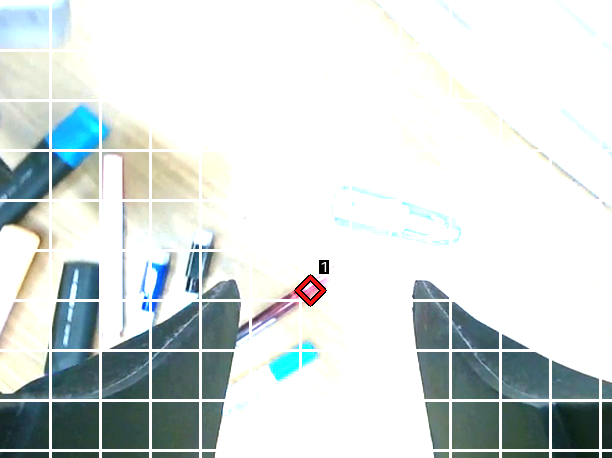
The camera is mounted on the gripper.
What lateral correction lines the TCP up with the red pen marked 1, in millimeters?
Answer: left by 15
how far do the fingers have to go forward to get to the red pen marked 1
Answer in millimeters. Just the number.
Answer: 94
